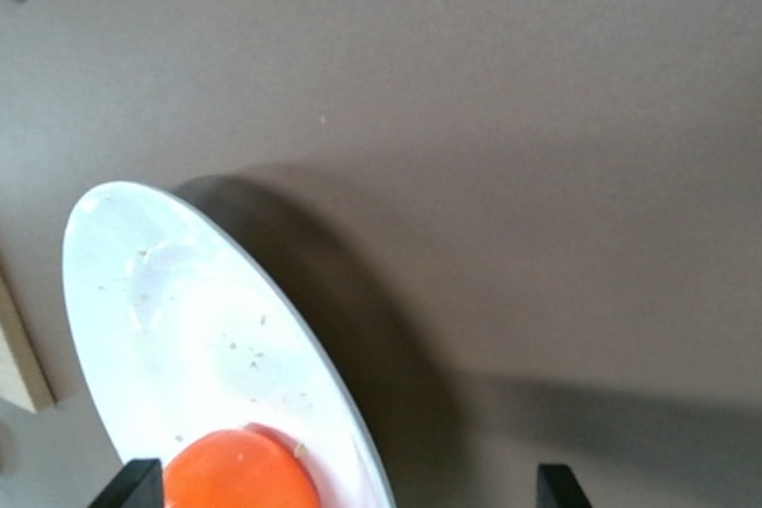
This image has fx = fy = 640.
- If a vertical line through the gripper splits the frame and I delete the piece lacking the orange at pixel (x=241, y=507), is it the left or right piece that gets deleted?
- right
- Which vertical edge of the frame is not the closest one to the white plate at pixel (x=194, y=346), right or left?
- right
